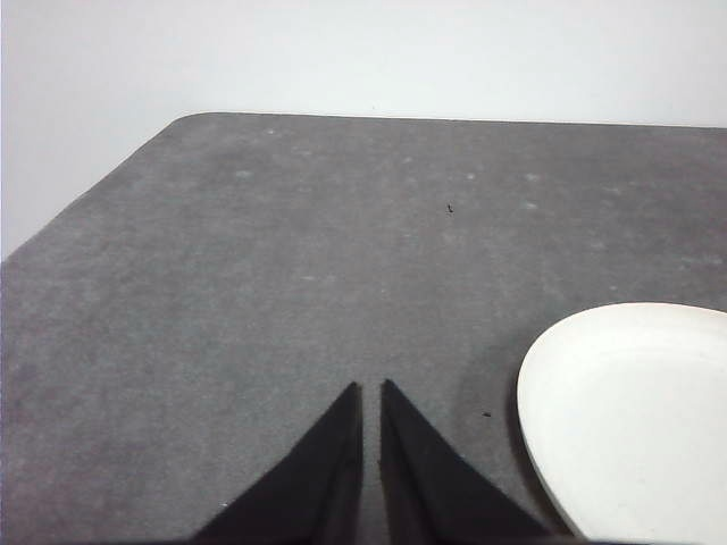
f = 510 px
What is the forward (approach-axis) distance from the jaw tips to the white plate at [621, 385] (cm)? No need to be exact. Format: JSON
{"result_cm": 15}
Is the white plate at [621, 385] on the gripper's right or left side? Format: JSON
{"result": "right"}
